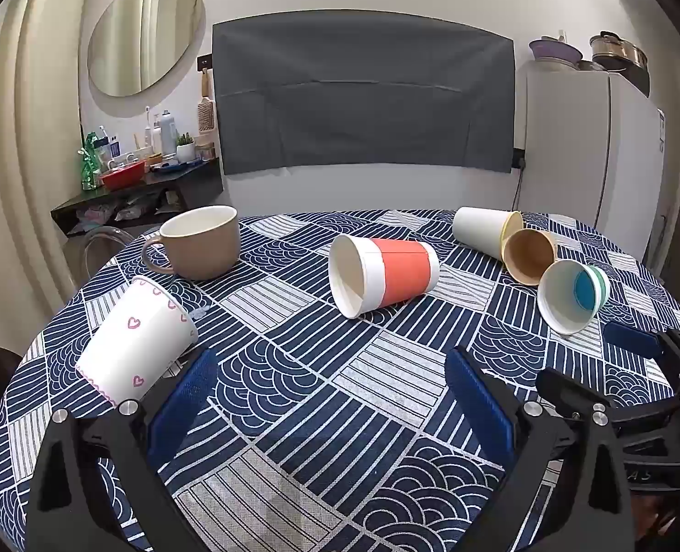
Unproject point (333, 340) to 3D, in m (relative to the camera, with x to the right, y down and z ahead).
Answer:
(-0.006, 0.055, 0.235)

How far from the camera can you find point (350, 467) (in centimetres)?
14.0

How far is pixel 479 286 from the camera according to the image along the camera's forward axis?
0.983ft

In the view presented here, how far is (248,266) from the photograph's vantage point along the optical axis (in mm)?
346

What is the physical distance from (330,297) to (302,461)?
173mm

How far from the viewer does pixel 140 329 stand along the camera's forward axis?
0.512 ft

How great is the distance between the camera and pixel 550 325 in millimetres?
232

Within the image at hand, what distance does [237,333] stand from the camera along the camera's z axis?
240 millimetres

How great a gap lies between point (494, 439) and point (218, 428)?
6.52 inches

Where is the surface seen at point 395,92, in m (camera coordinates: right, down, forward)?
(0.201, -0.645, 0.833)

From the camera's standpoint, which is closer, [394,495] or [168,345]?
[394,495]

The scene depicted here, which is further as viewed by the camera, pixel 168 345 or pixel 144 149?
pixel 144 149

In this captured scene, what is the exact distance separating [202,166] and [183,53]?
0.49 metres

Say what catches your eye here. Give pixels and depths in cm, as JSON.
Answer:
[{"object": "orange-banded cup", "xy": [383, 274], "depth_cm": 22.9}, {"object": "tilted heart-print paper cup", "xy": [135, 342], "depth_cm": 15.1}, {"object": "patterned bench", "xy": [284, 429], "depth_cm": 16.1}]

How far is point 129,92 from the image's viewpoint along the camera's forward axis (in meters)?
0.70

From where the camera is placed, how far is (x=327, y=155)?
3.085 ft

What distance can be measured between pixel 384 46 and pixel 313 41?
24.9cm

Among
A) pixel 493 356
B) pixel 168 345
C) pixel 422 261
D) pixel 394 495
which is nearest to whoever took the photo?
pixel 394 495
